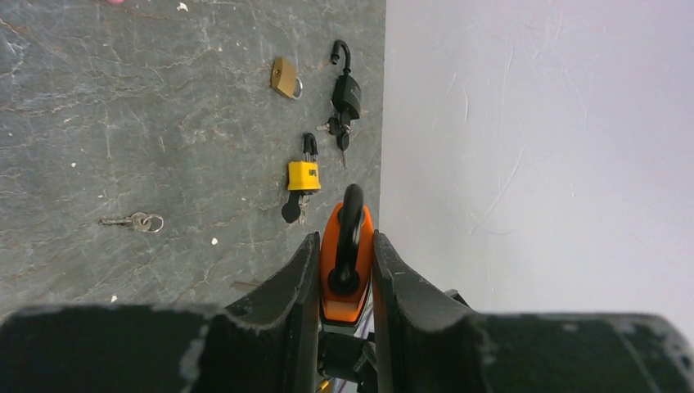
Where along the depth axis is the point at x=426, y=267, counting from the camera (mm)?
Answer:
I'd say 776 mm.
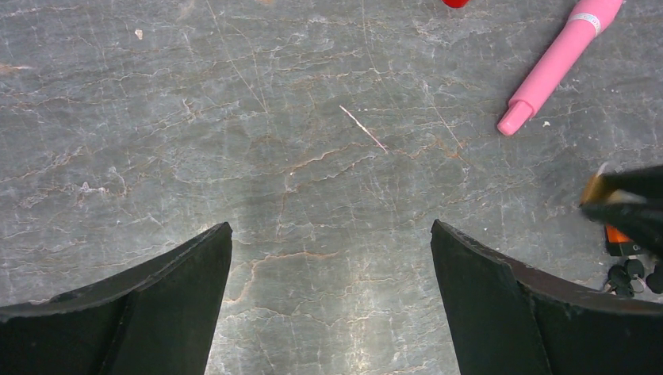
Where along the depth axis is the point at x=23, y=86, counting from the camera (mm)?
Answer:
I'd say 297 mm.
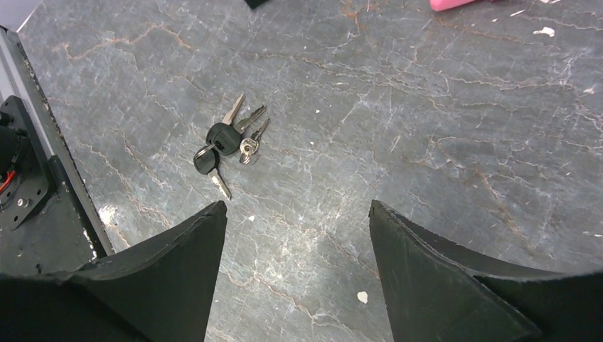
Where along the depth axis is the point at x=440, y=102, counting from the camera (mm)?
Answer:
I'd say 206 mm.
